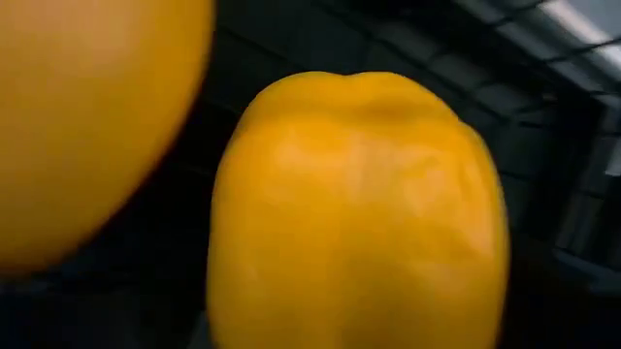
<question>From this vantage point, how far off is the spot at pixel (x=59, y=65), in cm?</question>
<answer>4.9 centimetres.</answer>
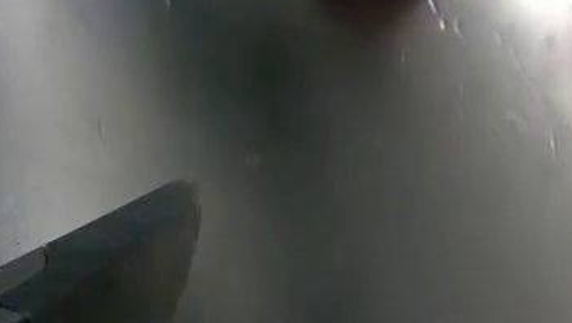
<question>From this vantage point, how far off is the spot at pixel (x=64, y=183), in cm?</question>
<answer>18.2 centimetres.</answer>
